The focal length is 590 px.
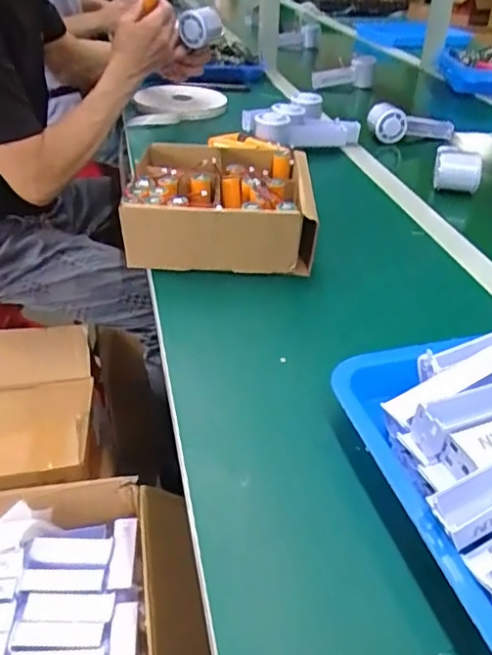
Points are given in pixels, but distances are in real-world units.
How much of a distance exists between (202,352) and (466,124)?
1374 mm

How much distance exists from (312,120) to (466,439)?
79.3cm

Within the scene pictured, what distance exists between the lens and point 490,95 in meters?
1.430

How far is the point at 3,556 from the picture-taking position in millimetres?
765

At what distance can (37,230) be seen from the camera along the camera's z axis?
43.04 inches

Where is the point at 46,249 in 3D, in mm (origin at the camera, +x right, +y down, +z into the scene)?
(-356, -139, 1059)

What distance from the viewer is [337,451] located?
728 mm

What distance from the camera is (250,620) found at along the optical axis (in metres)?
0.791

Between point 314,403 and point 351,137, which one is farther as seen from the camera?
point 351,137

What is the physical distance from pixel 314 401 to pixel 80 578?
368 mm

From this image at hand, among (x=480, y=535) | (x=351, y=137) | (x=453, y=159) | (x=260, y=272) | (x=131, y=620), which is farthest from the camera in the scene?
(x=351, y=137)

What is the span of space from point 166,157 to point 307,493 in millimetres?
448

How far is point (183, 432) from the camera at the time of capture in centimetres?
74.4

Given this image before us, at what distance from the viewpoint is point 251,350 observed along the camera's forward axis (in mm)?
693

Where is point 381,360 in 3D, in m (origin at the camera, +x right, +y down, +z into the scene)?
(0.110, 0.027, 0.478)

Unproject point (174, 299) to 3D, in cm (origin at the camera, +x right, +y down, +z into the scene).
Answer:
(-8.0, -3.1, 65.9)

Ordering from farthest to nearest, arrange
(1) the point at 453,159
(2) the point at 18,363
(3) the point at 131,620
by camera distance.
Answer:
(2) the point at 18,363
(1) the point at 453,159
(3) the point at 131,620

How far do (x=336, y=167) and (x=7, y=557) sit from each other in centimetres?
75.1

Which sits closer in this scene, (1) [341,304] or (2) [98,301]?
(1) [341,304]

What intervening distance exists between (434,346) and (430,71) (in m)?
1.438

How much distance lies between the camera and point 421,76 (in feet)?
5.494

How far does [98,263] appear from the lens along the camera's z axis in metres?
1.043

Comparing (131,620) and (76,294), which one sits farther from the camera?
(76,294)
